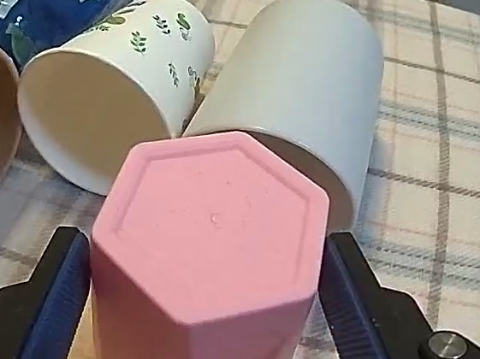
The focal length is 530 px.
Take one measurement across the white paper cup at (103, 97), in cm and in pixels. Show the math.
Actual size ≈ 9.7 cm
Edges: (38, 151), (203, 17)
Size in pixels = √((203 − 38)² + (151 − 17)²) = 213 px
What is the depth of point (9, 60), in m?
0.203
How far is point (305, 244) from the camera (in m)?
0.106
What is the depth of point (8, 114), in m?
0.221
